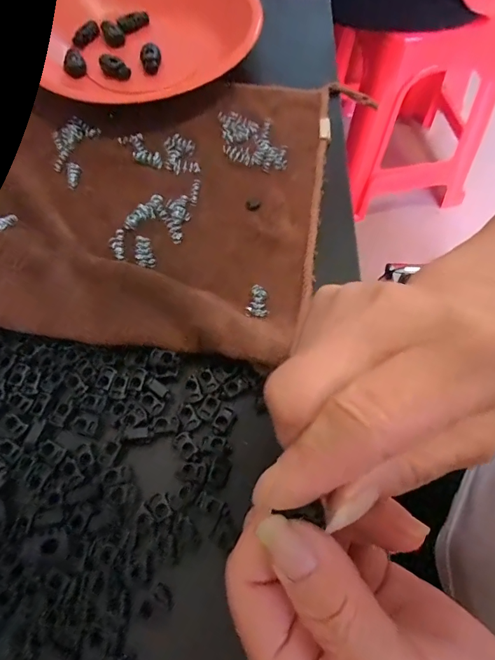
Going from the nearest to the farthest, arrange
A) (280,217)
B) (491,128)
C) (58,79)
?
1. (280,217)
2. (58,79)
3. (491,128)

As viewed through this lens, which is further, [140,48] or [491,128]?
[491,128]

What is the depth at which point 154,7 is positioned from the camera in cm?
36.3

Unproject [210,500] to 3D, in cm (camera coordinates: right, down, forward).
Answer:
(-1.8, 8.3, 20.1)

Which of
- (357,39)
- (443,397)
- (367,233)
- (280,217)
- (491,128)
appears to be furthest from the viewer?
(367,233)

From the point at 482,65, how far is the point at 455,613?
43.41 inches

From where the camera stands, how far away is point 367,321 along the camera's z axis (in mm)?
134

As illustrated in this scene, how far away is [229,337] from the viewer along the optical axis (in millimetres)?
220

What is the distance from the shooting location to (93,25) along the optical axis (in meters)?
0.36

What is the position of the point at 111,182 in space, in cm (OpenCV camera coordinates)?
(-9.5, -10.3, 29.0)

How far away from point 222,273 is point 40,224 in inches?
4.89

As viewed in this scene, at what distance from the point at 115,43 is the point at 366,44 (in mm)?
699

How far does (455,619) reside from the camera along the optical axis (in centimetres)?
15.7

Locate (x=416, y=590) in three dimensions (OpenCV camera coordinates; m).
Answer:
(0.066, 0.102, 0.163)

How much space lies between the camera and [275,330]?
232 millimetres

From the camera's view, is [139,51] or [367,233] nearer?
[139,51]

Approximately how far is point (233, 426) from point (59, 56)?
1.120ft

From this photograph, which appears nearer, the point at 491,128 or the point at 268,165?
the point at 268,165

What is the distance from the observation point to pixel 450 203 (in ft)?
3.91

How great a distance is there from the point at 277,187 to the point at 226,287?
8.7 centimetres

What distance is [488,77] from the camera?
0.94m

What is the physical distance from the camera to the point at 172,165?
0.968ft

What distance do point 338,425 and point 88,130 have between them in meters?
0.29
